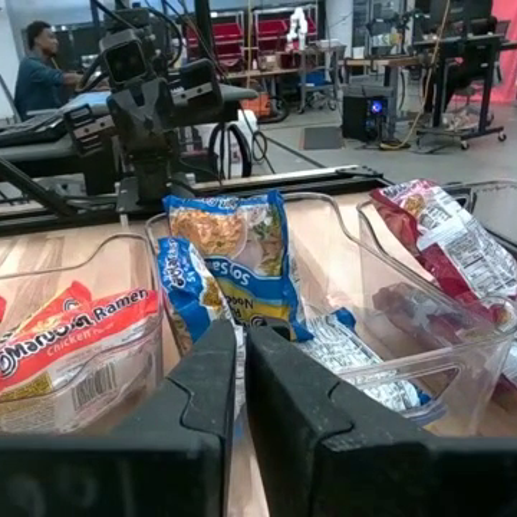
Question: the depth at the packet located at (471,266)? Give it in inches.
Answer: 11.1 in.

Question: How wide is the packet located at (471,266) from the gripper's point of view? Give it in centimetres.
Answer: 4.3 cm.

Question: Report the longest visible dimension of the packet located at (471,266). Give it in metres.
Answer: 0.102 m.

